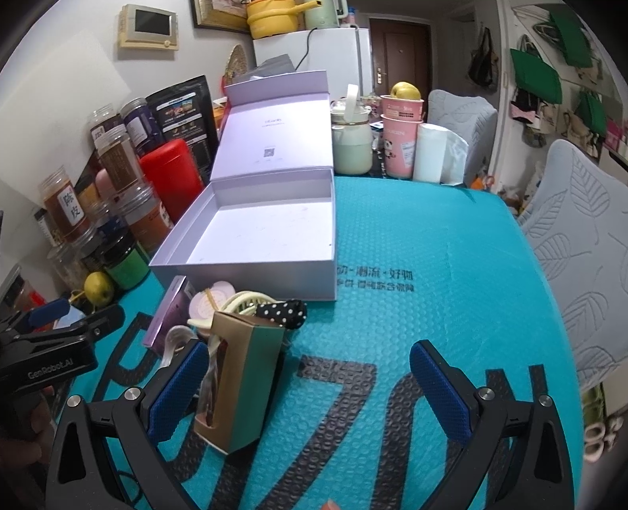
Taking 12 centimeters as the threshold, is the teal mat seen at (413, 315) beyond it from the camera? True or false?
true

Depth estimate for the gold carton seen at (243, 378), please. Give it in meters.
About 0.135 meters from the camera.

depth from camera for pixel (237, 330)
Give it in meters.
The camera is 0.142 meters from pixel (237, 330).

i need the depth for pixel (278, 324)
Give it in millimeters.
174 millimeters or so.

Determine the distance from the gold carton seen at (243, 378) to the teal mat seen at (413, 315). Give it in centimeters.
approx 18.0 centimeters

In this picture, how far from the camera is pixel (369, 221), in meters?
Pixel (369, 221) sits about 0.360 meters away.

